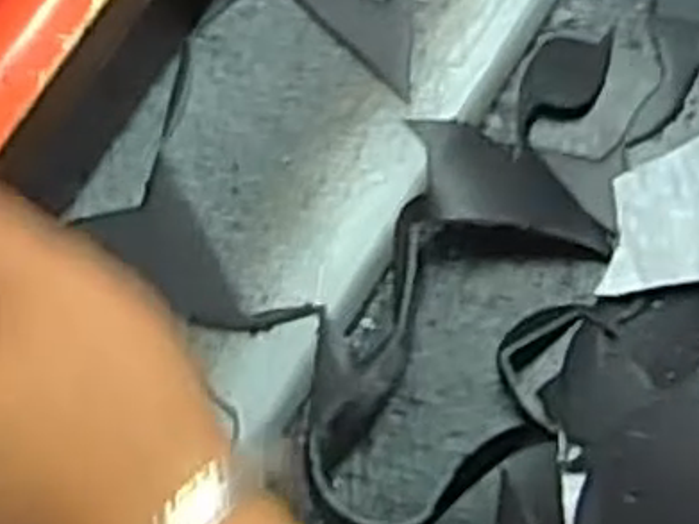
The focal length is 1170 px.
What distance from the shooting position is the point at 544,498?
0.426m

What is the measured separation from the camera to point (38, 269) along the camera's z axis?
0.294 meters

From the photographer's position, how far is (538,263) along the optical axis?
46.2 cm

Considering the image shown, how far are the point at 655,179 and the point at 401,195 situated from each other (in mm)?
103

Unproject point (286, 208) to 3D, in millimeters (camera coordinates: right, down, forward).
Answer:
(-23, -20, 444)

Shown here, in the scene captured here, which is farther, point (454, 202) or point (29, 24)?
point (454, 202)

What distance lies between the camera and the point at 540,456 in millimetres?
433

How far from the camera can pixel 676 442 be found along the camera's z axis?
1.344 ft

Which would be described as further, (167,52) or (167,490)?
(167,52)

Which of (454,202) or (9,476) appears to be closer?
(9,476)

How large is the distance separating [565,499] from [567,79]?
167mm

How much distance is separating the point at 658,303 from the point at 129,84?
224 mm

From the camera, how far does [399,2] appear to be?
456 millimetres

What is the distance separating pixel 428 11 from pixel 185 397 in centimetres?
22.6

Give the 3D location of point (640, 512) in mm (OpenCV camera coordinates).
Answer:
(101, 86, 404)

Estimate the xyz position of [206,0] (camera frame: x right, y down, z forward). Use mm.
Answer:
(-57, -105, 472)

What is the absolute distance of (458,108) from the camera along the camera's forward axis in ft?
1.449

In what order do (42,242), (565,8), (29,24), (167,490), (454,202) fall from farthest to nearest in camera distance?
(565,8)
(454,202)
(29,24)
(42,242)
(167,490)

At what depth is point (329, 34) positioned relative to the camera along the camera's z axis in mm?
458

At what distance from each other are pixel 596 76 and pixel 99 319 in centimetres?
25.8

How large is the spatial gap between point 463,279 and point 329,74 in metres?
0.097

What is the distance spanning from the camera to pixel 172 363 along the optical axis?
11.27 inches

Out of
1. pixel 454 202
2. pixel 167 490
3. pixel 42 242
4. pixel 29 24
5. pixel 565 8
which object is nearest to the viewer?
pixel 167 490
